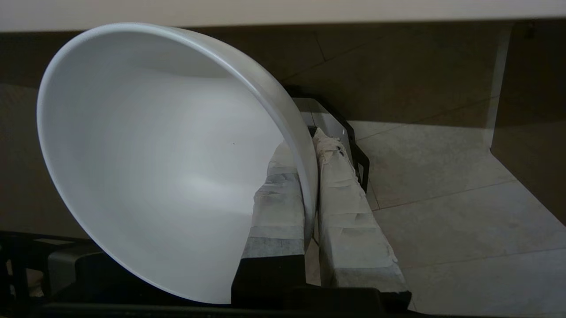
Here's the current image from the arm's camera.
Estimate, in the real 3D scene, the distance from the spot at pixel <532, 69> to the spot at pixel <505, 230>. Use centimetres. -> 69.1
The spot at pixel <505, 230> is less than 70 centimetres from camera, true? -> no
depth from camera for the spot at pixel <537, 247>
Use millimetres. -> 1115
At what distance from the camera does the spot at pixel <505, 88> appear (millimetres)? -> 879
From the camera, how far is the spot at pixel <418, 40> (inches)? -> 36.4
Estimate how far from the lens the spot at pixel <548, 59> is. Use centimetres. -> 66.5
